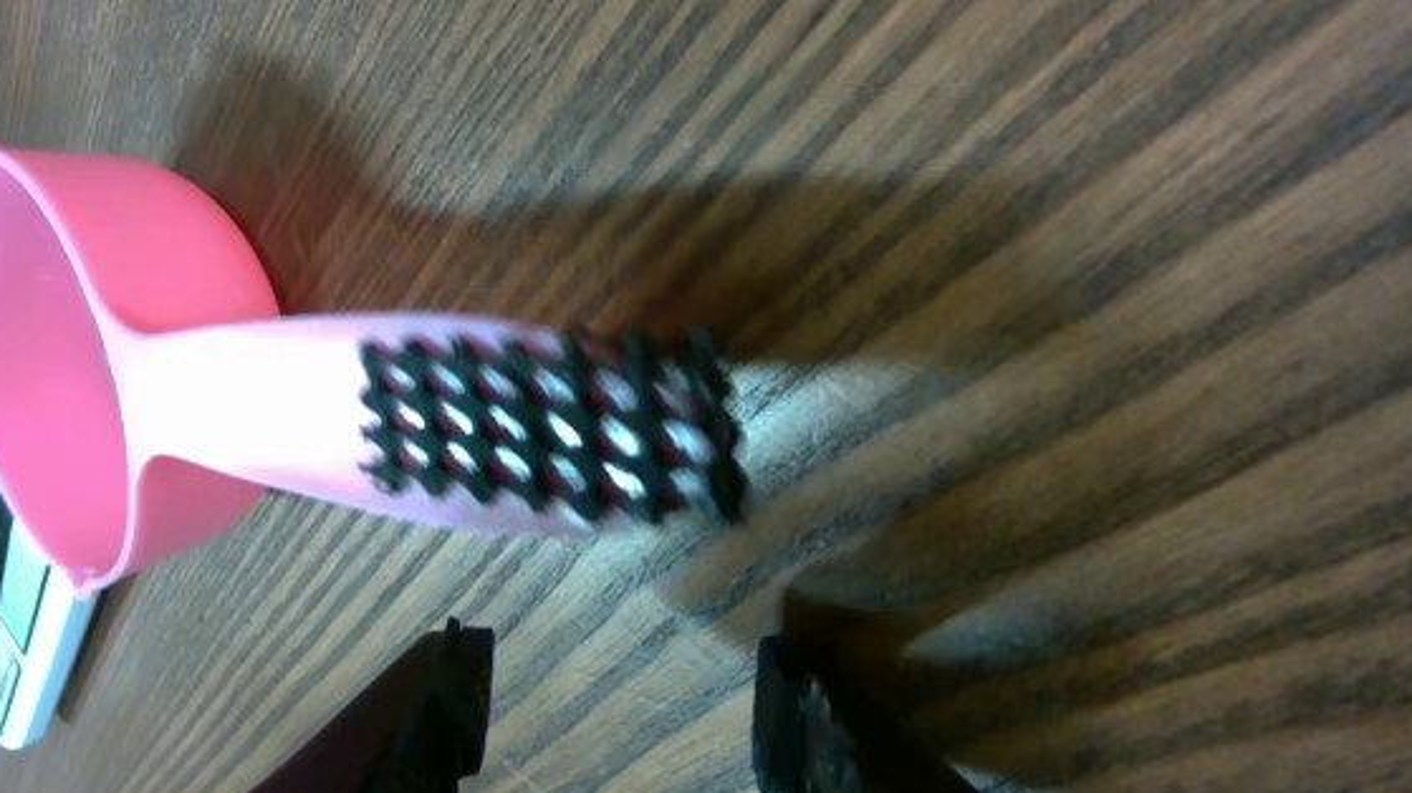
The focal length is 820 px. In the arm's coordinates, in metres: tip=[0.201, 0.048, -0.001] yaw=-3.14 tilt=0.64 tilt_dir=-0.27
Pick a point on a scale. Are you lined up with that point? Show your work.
Scale: pixel (1, 612)
Where the gripper would land, going straight down: (681, 622)
Gap right in the picture ≈ -0.223 m
Gap up in the picture ≈ -0.073 m
Picture right, in the arm's axes = (cos(yaw), sin(yaw)) = (cos(-3.14), sin(-3.14)) = (-1.000, -0.002)
Picture up, in the arm's axes = (-sin(yaw), cos(yaw)) = (0.002, -1.000)
Move = gap right * picture right + gap up * picture up = -0.223 * (-1.000, -0.002) + (-0.073) * (0.002, -1.000) = (0.223, 0.073) m
New position = tip + move = (0.201, 0.048) + (0.223, 0.073) = (0.424, 0.121) m
Length of the move = sqrt(0.223^2 + 0.073^2) = 0.235 m
Lined up (within 0.02 m)? 0.235 >= 0.02, so no
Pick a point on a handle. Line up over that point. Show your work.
Handle: pixel (241, 390)
Where the gripper would land, going straight down: (681, 622)
Gap right in the picture ≈ -0.044 m
Gap up in the picture ≈ 0.031 m
Picture right, in the arm's axes = (cos(yaw), sin(yaw)) = (cos(-3.14), sin(-3.14)) = (-1.000, -0.002)
Picture up, in the arm's axes = (-sin(yaw), cos(yaw)) = (0.002, -1.000)
Move = gap right * picture right + gap up * picture up = -0.044 * (-1.000, -0.002) + 0.031 * (0.002, -1.000) = (0.044, -0.031) m
New position = tip + move = (0.201, 0.048) + (0.044, -0.031) = (0.245, 0.017) m
Length of the move = sqrt(0.044^2 + (-0.031)^2) = 0.054 m
Lined up to begin with (within 0.02 m)? 0.054 >= 0.02, so no
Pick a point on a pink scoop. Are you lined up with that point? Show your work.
Pink scoop: pixel (162, 400)
Where the gripper would land, going straight down: (681, 622)
Gap right in the picture ≈ -0.061 m
Gap up in the picture ≈ 0.027 m
Picture right, in the arm's axes = (cos(yaw), sin(yaw)) = (cos(-3.14), sin(-3.14)) = (-1.000, -0.002)
Picture up, in the arm's axes = (-sin(yaw), cos(yaw)) = (0.002, -1.000)
Move = gap right * picture right + gap up * picture up = -0.061 * (-1.000, -0.002) + 0.027 * (0.002, -1.000) = (0.061, -0.027) m
New position = tip + move = (0.201, 0.048) + (0.061, -0.027) = (0.262, 0.021) m
Length of the move = sqrt(0.061^2 + (-0.027)^2) = 0.067 m
Lined up (within 0.02 m)? 0.067 >= 0.02, so no
